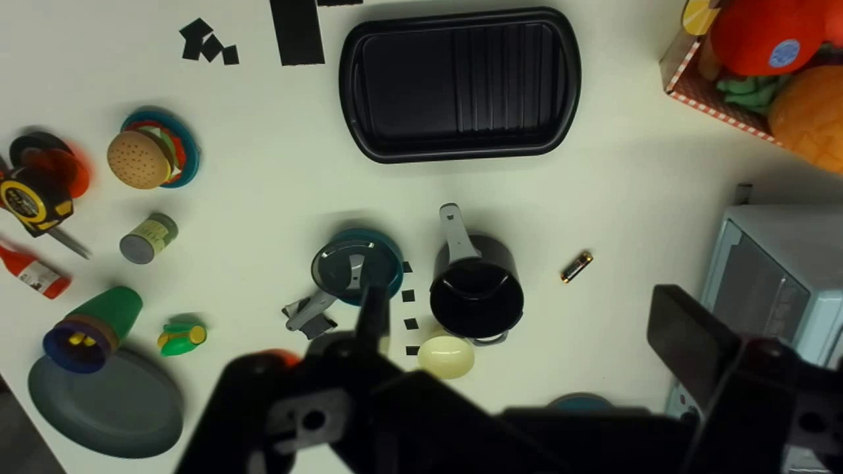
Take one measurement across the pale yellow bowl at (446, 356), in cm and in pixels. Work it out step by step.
Physical span ≈ 8.4 cm
Edges: (417, 357), (475, 357)
Span in pixels = 475 − 417 = 58 px
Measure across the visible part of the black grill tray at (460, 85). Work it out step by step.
Physical span ≈ 26.0 cm
Edges: (340, 98), (581, 77)
Span in pixels = √((581 − 340)² + (98 − 77)²) = 242 px
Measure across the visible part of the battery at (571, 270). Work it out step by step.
Physical span ≈ 5.2 cm
Edges: (561, 280), (590, 253)
Span in pixels = √((590 − 561)² + (280 − 253)²) = 40 px
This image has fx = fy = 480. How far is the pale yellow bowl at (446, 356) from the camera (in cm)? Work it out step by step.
Distance = focal length × physical span ÷ span in pixels = 480 × 8.4 ÷ 58 = 69.5 cm
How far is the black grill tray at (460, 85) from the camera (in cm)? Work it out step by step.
Distance = focal length × physical span ÷ span in pixels = 480 × 26.0 ÷ 242 = 51.6 cm
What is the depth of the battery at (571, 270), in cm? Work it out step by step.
Distance = focal length × physical span ÷ span in pixels = 480 × 5.2 ÷ 40 = 62.4 cm
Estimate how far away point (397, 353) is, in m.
0.749
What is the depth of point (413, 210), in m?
0.624
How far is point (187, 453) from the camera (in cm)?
8.5
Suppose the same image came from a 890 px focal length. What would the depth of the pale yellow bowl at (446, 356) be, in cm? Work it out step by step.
Distance = focal length × physical span ÷ span in pixels = 890 × 8.4 ÷ 58 = 128.9 cm
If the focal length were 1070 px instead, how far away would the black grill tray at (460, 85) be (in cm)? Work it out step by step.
Distance = focal length × physical span ÷ span in pixels = 1070 × 26.0 ÷ 242 = 115.0 cm
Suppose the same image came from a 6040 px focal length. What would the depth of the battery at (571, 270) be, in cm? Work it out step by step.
Distance = focal length × physical span ÷ span in pixels = 6040 × 5.2 ÷ 40 = 785.2 cm
